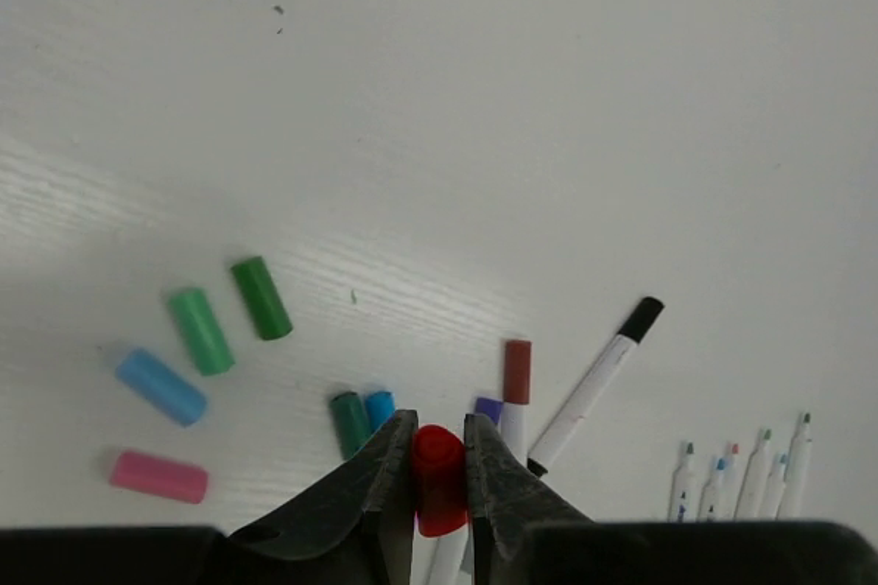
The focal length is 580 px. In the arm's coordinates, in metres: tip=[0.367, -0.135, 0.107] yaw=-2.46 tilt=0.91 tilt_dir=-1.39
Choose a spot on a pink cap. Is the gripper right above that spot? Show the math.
Pink cap: at (137, 470)
Spot straight below the gripper: (322, 377)
Error right in the picture ≈ -0.068 m
Error up in the picture ≈ -0.026 m
Picture right, in the arm's axes = (cos(yaw), sin(yaw)) = (cos(-2.46), sin(-2.46)) = (-0.777, -0.630)
Picture up, in the arm's axes = (-sin(yaw), cos(yaw)) = (0.630, -0.777)
Move = error right · picture right + error up · picture up = -0.068 · (-0.777, -0.630) + (-0.026) · (0.630, -0.777) = (0.036, 0.063) m
Target = tip + move = (0.367, -0.135) + (0.036, 0.063) = (0.403, -0.072) m
Length of the move = √(0.036² + 0.063²) = 0.073 m
Lined up (within 0.02 m)? 0.073 ≥ 0.02, so no
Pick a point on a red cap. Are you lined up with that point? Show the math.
Red cap: at (438, 454)
Spot straight below the gripper: (322, 377)
Error right in the picture ≈ -0.013 m (measured parallel to the ground, though from here the point appears right of the landing spot)
Error up in the picture ≈ -0.001 m
Picture right, in the arm's axes = (cos(yaw), sin(yaw)) = (cos(-2.46), sin(-2.46)) = (-0.777, -0.630)
Picture up, in the arm's axes = (-sin(yaw), cos(yaw)) = (0.630, -0.777)
Move = error right · picture right + error up · picture up = -0.013 · (-0.777, -0.630) + (-0.001) · (0.630, -0.777) = (0.009, 0.009) m
Target = tip + move = (0.367, -0.135) + (0.009, 0.009) = (0.376, -0.126) m
Length of the move = √(0.009² + 0.009²) = 0.013 m
Lined up (within 0.02 m)? 0.013 < 0.02, so yes
